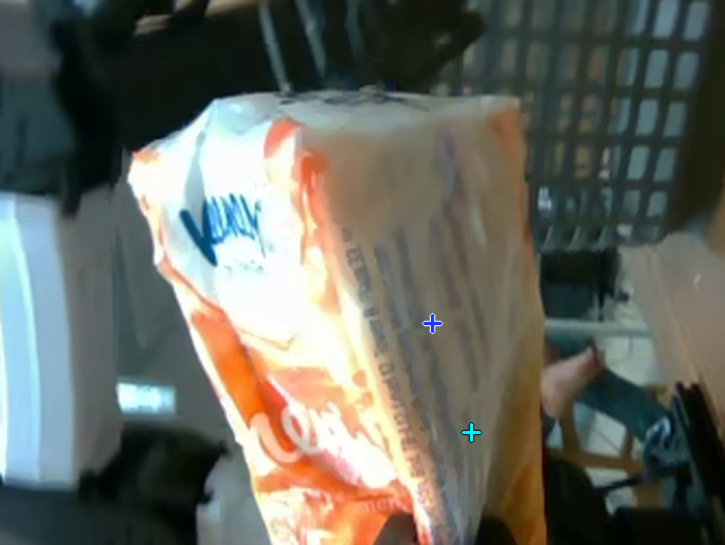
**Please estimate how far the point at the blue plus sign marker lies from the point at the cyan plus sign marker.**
about 0.015 m

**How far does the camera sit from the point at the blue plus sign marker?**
about 0.080 m

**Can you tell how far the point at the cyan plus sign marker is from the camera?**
about 0.084 m

